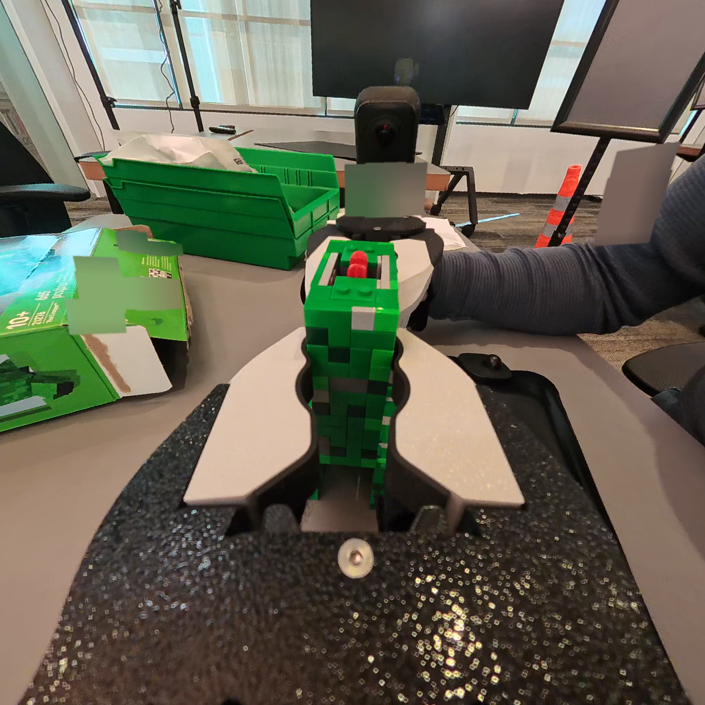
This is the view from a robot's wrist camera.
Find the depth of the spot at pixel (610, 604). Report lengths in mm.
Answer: Roughly 48 millimeters from the viewpoint.
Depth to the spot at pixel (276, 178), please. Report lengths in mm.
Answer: The camera is 357 millimeters from the spot at pixel (276, 178).
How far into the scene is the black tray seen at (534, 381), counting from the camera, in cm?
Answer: The depth is 27.0 centimeters.
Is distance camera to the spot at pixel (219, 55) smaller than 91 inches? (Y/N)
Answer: N.
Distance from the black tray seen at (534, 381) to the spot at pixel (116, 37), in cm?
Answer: roughly 457.4 centimeters
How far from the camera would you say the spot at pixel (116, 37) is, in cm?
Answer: Its depth is about 278.2 centimeters.
